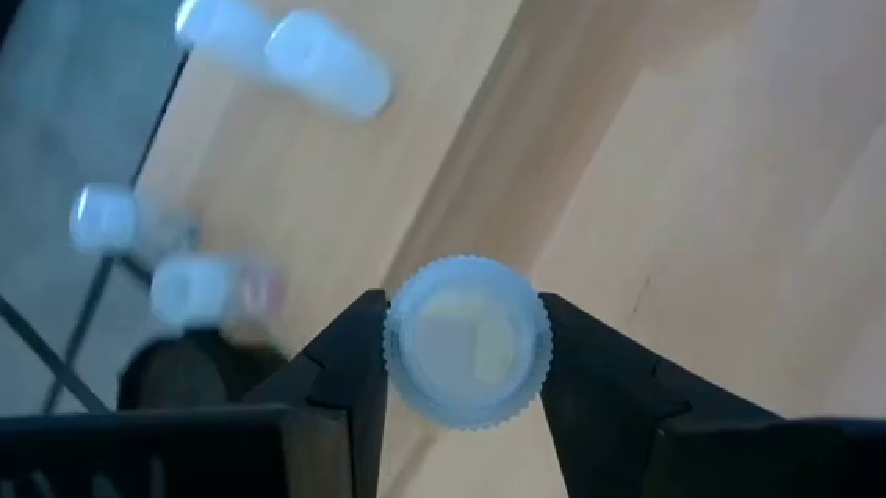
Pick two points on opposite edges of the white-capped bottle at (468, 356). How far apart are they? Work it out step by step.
Physical size: about 3.1 cm
Edge pixels: (468, 256), (468, 428)
Size in pixels = 428 - 256 = 172 px
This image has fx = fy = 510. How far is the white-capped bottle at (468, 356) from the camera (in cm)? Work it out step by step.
Distance from the camera = focal length * physical size / size in pixels = 510 * 3.1 / 172 = 9.2 cm
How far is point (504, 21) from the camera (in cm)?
24.4
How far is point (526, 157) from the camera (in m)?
0.385
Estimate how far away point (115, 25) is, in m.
1.875
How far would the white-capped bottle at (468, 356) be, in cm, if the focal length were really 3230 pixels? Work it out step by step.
Distance from the camera = focal length * physical size / size in pixels = 3230 * 3.1 / 172 = 58.2 cm
